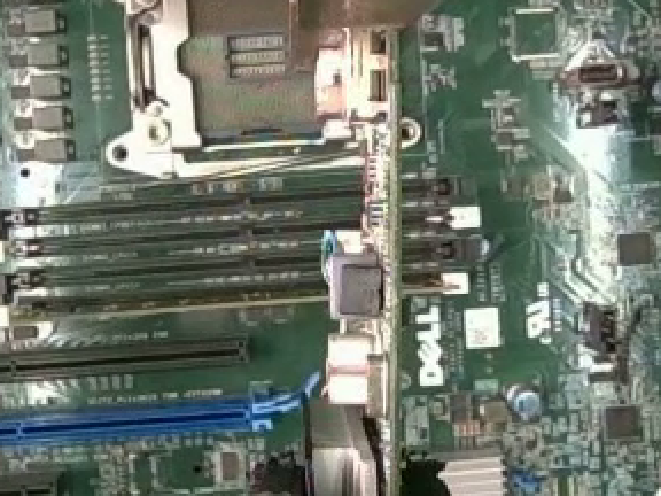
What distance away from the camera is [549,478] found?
30.8cm

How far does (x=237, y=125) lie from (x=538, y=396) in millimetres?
134

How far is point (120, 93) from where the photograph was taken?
0.292 metres

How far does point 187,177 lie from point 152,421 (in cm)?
8.0

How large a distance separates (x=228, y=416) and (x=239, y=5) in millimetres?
134

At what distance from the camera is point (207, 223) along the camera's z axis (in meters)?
0.296

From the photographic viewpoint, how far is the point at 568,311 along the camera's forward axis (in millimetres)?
306

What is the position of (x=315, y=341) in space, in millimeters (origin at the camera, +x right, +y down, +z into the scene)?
(-5, 31, 301)

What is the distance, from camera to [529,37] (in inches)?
11.84

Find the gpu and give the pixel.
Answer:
[354,327]

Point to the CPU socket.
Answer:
[221, 60]

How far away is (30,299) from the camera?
11.52 inches

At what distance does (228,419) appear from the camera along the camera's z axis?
11.63 inches

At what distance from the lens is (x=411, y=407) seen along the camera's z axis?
1.000ft

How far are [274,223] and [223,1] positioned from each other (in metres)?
0.074

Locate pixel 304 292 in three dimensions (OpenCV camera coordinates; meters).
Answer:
(-0.009, 0.015, 0.298)
